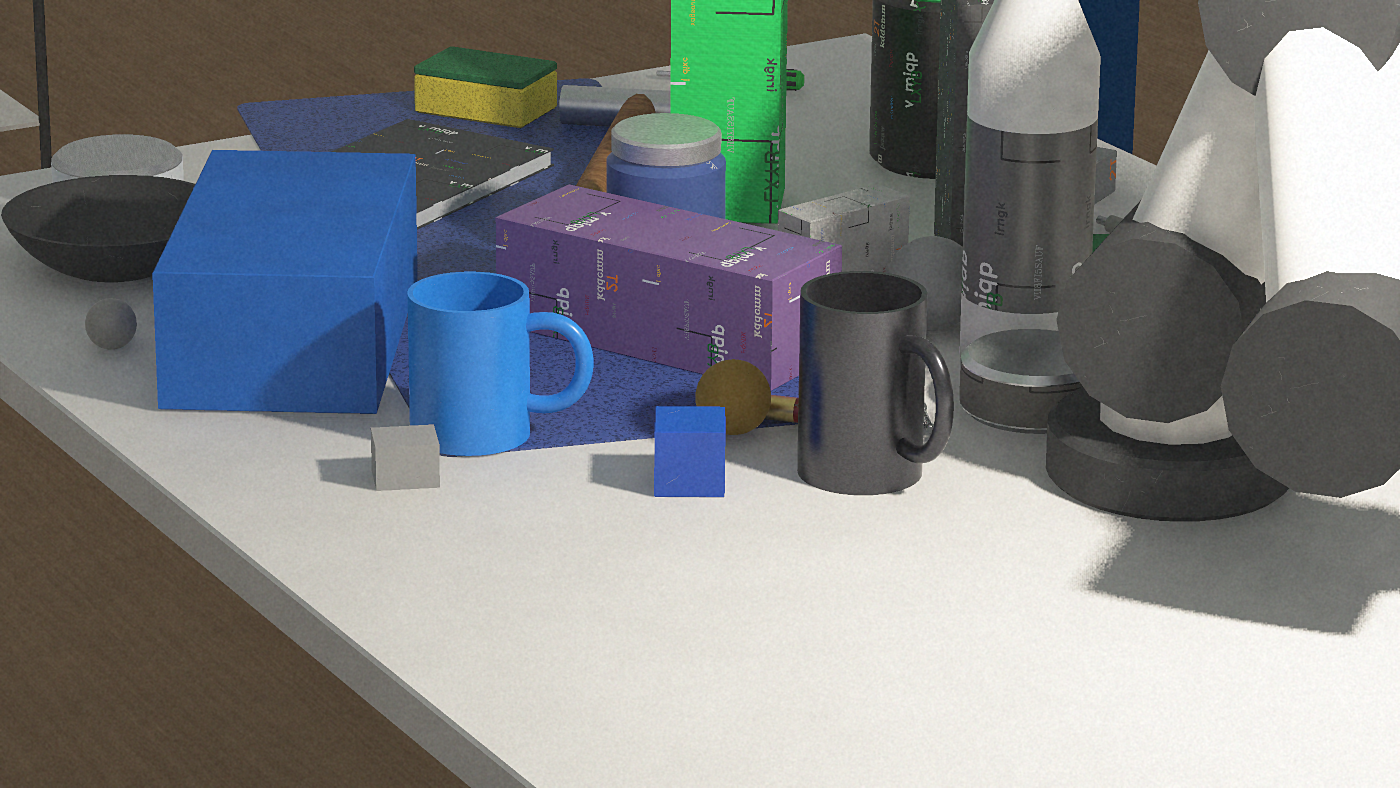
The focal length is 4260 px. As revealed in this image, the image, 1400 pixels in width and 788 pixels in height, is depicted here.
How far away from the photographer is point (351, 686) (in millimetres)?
2154

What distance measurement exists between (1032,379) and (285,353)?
1.390 feet

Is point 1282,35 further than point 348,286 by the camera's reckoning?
No

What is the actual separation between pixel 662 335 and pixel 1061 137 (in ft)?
0.859

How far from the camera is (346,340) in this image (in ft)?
7.925

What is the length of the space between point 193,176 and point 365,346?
18.11 inches

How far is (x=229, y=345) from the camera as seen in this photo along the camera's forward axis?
242.0cm

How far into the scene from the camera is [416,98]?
2960mm

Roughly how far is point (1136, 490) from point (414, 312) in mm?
411

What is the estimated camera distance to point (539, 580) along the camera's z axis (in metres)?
2.218

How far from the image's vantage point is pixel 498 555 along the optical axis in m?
2.248

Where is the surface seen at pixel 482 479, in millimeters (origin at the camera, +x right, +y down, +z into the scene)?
(-120, 47, 2346)

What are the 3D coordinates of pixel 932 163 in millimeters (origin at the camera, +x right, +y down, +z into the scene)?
(155, -153, 2833)

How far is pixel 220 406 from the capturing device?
243.3 cm

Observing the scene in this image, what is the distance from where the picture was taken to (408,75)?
535.4cm

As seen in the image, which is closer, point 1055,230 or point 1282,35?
point 1282,35

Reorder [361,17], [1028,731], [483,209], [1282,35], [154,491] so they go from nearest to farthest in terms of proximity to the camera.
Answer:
1. [1028,731]
2. [1282,35]
3. [154,491]
4. [483,209]
5. [361,17]
